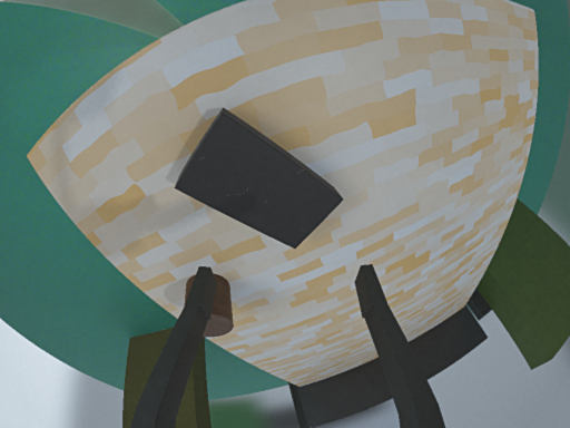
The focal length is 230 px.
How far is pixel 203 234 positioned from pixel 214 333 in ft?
0.432

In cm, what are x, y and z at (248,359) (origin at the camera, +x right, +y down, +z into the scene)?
(-8.7, 35.0, 48.4)

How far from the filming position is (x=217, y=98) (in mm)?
173

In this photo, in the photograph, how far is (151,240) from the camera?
237mm

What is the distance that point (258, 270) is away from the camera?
0.985 ft

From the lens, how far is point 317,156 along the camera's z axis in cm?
22.5

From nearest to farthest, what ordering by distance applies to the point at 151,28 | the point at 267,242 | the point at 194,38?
the point at 194,38
the point at 267,242
the point at 151,28

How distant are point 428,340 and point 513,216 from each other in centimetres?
142.8

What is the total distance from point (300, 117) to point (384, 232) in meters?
0.207

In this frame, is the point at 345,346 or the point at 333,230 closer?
the point at 333,230

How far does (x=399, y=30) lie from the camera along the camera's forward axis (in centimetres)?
15.9

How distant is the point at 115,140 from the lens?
167 millimetres

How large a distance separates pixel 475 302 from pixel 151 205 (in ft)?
6.164

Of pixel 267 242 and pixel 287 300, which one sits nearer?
pixel 267 242

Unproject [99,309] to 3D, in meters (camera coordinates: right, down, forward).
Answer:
(-1.592, 0.818, 1.445)

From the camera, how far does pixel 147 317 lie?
159.7 cm

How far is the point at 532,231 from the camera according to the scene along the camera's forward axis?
1063mm
